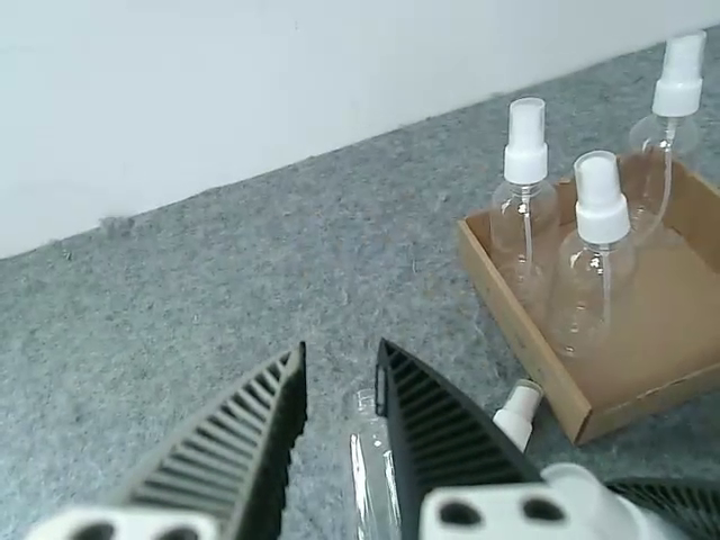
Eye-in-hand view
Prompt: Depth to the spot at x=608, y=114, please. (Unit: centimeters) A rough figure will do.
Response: Its depth is about 43cm.

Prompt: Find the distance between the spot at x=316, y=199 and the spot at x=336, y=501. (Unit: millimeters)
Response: ~244mm

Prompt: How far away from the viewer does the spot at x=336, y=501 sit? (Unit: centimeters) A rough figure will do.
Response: Depth: 30cm.

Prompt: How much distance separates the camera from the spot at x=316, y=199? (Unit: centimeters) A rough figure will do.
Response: It's 44cm away.

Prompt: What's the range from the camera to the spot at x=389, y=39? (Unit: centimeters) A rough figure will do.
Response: About 44cm from the camera.

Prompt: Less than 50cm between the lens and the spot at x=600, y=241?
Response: Yes.

